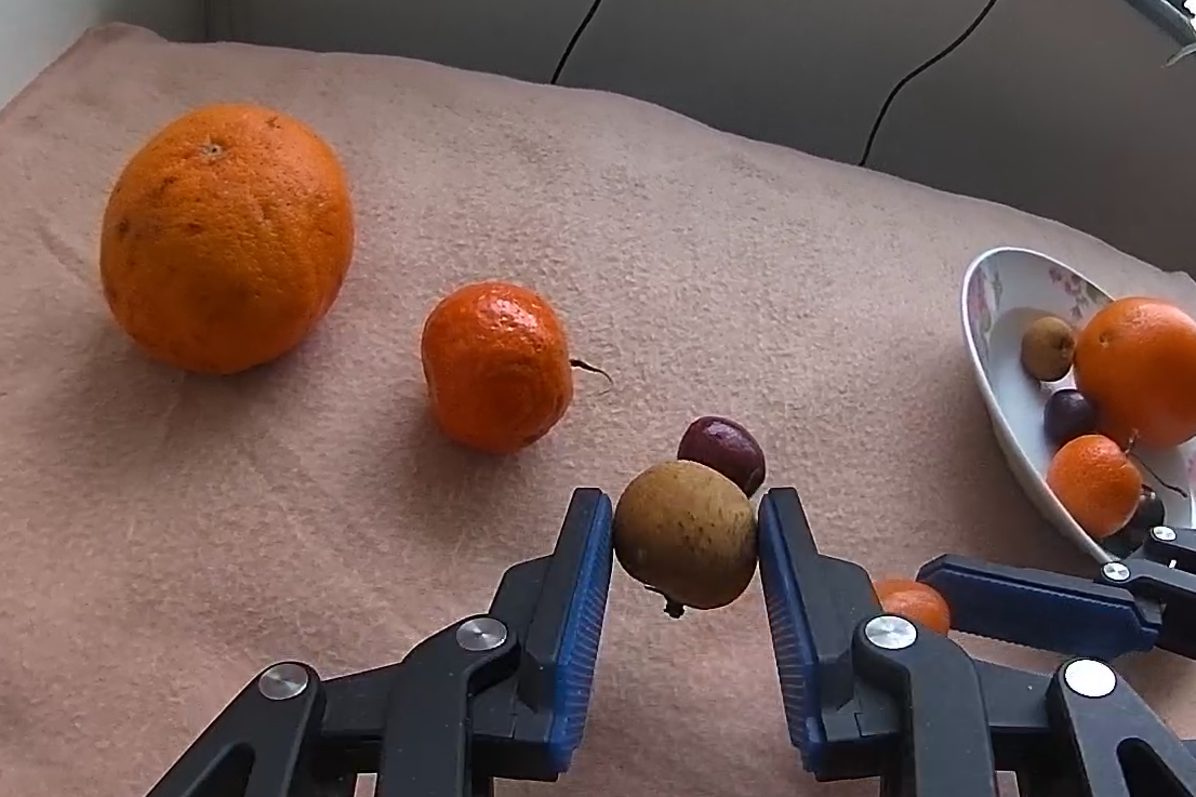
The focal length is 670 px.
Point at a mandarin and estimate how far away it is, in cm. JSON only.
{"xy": [496, 366], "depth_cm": 14.2}
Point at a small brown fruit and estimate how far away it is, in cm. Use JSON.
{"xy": [686, 535], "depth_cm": 11.3}
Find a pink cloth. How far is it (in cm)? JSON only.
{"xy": [754, 225], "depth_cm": 26.6}
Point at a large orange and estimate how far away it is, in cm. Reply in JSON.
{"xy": [226, 236], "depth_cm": 11.9}
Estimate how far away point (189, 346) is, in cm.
12.2
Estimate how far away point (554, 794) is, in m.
0.110
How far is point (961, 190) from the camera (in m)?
0.546
